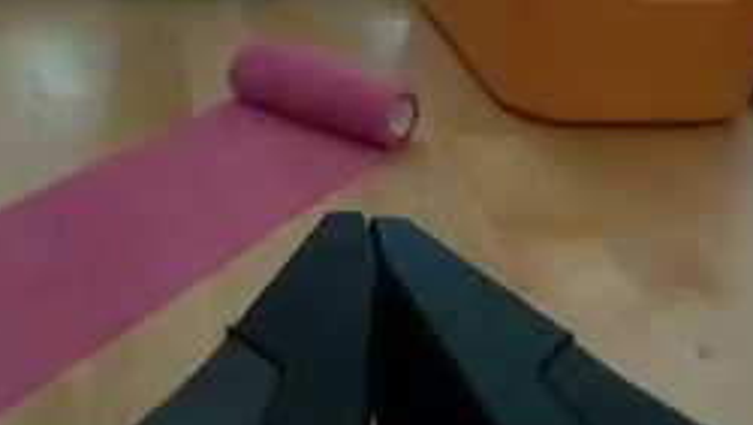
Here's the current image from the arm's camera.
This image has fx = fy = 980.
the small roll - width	40 millimetres
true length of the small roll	106 millimetres
